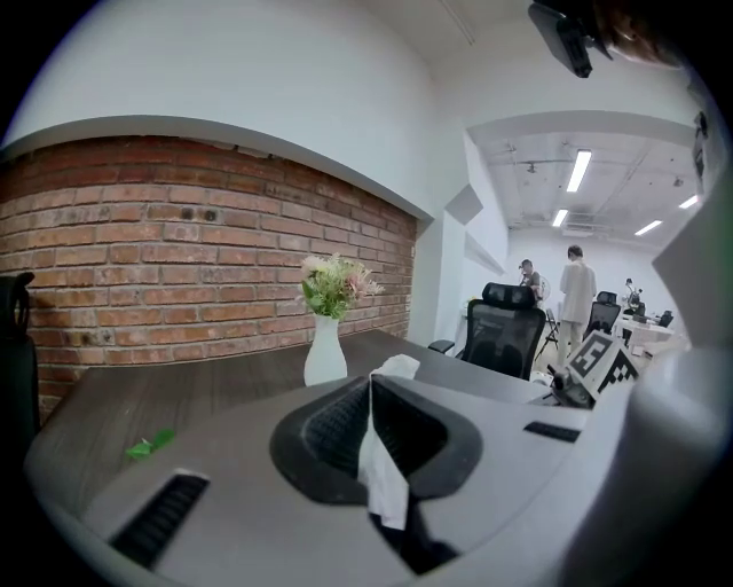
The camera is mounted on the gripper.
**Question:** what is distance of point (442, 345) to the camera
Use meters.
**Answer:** 0.796 m

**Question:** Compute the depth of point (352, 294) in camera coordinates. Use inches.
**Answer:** 12.8 in

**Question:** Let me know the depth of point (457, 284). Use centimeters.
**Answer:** 116.6 cm

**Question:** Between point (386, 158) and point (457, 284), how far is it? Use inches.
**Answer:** 36.9 in

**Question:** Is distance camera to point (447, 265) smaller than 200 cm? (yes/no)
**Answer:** yes

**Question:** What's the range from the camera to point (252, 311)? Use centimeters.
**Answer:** 51.6 cm

